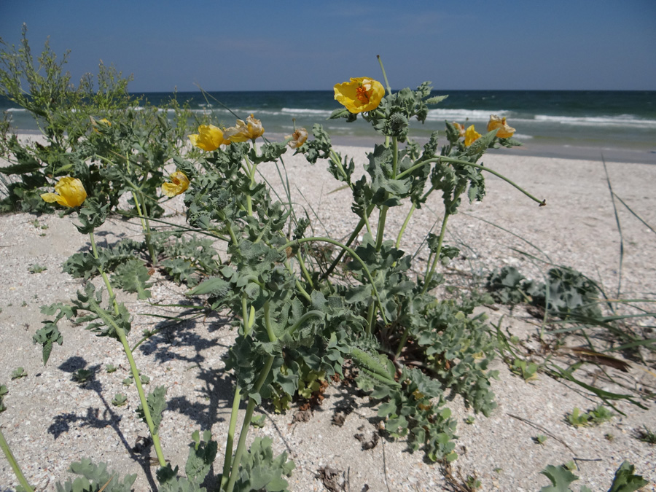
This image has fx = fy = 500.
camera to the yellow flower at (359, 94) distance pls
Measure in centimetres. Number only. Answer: 66.1
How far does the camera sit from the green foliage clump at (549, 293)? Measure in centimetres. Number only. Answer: 108.9
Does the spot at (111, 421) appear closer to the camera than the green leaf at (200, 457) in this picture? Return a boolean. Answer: false
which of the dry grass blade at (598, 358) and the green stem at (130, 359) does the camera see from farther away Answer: dry grass blade
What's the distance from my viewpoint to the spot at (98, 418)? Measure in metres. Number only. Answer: 0.760
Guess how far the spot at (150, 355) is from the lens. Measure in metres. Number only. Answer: 0.895
